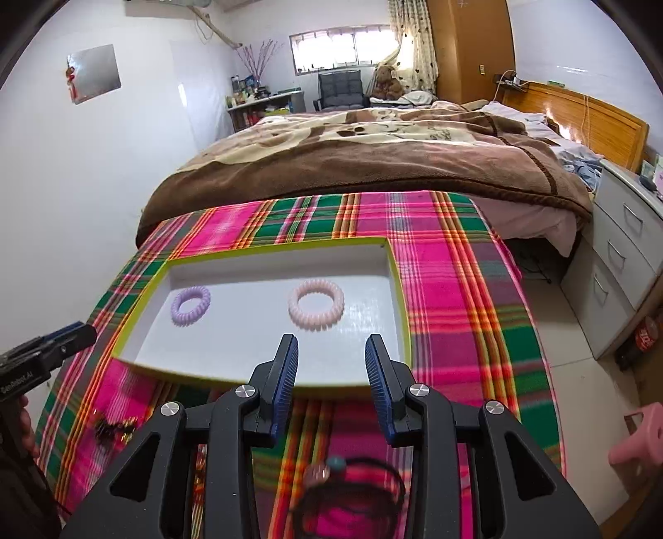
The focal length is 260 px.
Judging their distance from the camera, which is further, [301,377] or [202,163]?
[202,163]

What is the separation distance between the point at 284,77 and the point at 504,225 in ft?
9.20

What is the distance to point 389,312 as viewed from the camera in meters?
0.22

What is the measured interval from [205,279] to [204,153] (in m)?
0.95

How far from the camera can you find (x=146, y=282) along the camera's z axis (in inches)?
12.50

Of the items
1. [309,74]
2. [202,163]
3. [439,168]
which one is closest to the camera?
[439,168]

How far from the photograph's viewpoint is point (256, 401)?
0.247 feet

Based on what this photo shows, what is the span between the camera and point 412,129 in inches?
35.51

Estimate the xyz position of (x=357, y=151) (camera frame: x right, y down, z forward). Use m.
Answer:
(0.091, -0.411, 0.749)

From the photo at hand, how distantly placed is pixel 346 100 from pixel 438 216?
2.47 meters

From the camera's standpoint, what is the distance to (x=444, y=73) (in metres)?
1.62

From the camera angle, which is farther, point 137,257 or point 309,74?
point 309,74

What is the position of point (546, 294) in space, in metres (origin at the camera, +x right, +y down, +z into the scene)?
(0.869, 0.066, 0.742)

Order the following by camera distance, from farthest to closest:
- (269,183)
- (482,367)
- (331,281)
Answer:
(269,183) > (331,281) > (482,367)

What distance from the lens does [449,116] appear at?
986 millimetres

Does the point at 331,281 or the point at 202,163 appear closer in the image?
the point at 331,281

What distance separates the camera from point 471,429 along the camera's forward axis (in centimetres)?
6.2

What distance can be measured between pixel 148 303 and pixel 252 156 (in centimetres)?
73.1

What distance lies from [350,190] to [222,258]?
47.2cm

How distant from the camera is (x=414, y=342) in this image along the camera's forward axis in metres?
0.20

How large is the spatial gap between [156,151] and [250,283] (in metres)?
1.81

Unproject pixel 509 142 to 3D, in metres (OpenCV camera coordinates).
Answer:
(0.777, -0.586, 0.781)

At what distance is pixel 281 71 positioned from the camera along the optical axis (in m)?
2.13
